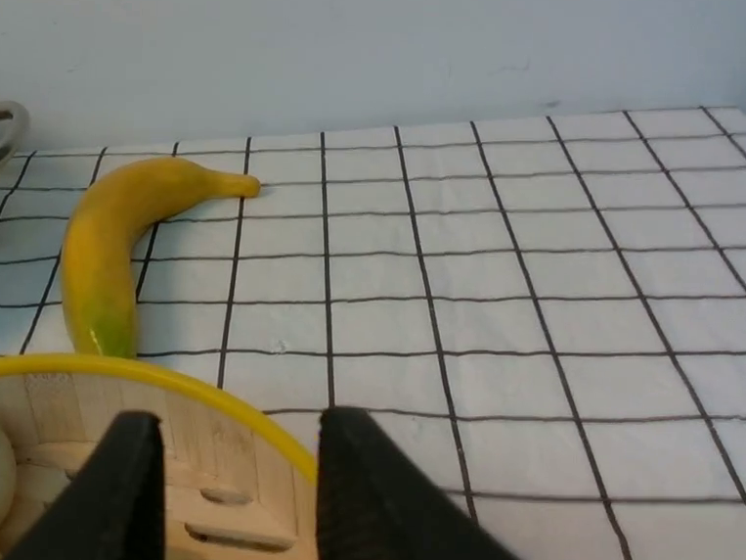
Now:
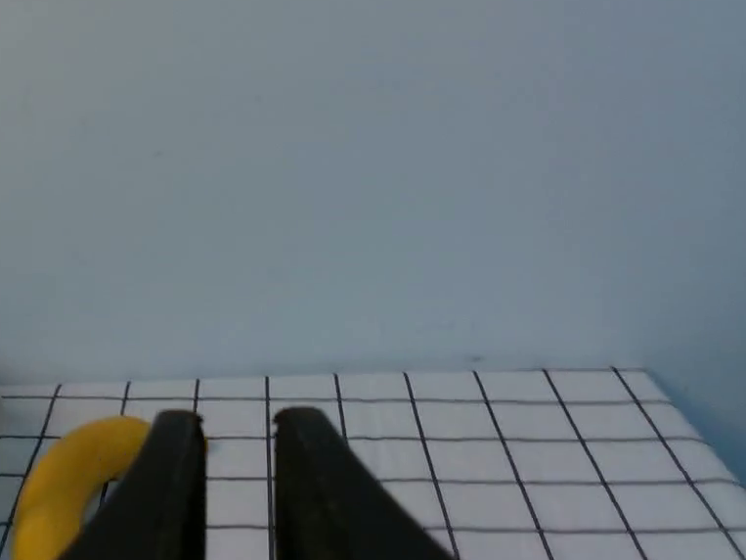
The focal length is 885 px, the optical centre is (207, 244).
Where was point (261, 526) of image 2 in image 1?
[316, 254]
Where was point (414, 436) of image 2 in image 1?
[480, 174]
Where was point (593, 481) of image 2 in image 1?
[678, 205]
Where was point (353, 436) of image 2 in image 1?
[414, 177]
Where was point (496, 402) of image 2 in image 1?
[571, 142]
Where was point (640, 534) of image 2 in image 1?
[729, 249]
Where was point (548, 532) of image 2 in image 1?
[627, 250]
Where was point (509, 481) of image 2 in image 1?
[585, 208]
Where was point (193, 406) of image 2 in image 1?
[244, 158]
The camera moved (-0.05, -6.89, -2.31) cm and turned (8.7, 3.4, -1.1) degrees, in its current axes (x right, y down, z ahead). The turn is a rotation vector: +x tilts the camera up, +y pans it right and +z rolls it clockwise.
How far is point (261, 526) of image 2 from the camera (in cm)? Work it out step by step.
Match in image 1: (316, 254)
Lens distortion: small
Corrected for the turn = (316, 254) rotated by (-8.7, -3.4, 1.1) degrees = (263, 391)
Shift in y = 391 - 526 = -135 px
Pixels from centre = 391 - 244 = 147 px
Depth = (focal length * move down - pixels from centre * move ahead) / shift = (885 * (-6.89) - 147 * (-2.31)) / (-135) = (-6097.65 - (-339.57)) / (-135) = -5758.08 / (-135) = 42.7 cm
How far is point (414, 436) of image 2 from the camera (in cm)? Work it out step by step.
Match in image 1: (480, 174)
Lens distortion: small
Corrected for the turn = (480, 174) rotated by (-8.7, -3.4, 1.1) degrees = (423, 313)
Shift in y = 313 - 436 = -123 px
Pixels from centre = 313 - 244 = 69 px
Depth = (focal length * move down - pixels from centre * move ahead) / shift = (885 * (-6.89) - 69 * (-2.31)) / (-123) = (-6097.65 - (-159.39)) / (-123) = -5938.26 / (-123) = 48.3 cm
